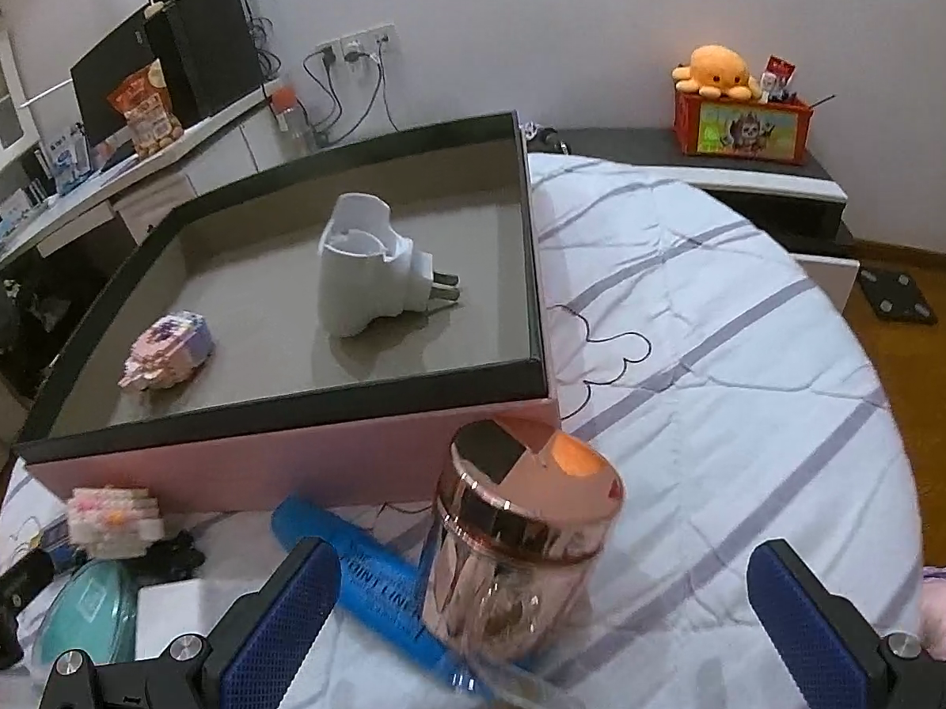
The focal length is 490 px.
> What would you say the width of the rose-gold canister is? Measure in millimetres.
40 mm.
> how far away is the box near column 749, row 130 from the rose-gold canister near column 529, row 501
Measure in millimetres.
1195 mm.
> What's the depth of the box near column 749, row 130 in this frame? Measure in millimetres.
952 mm.
